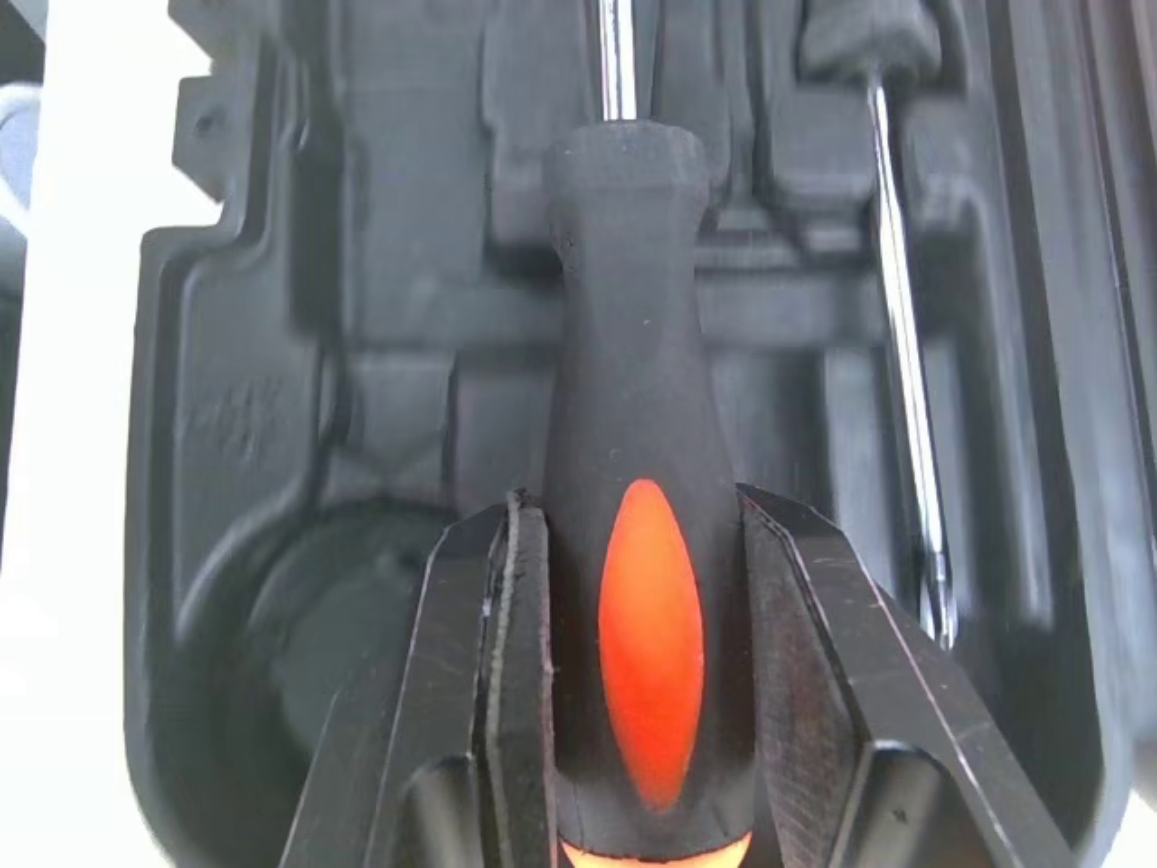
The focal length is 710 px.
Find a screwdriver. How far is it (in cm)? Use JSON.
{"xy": [640, 505], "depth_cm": 8.0}
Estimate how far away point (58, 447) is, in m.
0.14
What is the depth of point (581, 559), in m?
0.08
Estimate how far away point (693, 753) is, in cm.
7.8
